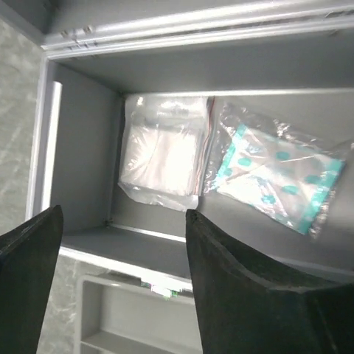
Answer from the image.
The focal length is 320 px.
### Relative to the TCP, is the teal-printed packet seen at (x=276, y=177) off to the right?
Yes

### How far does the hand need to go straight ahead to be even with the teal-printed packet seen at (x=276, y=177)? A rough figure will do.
9cm from the fingertips.

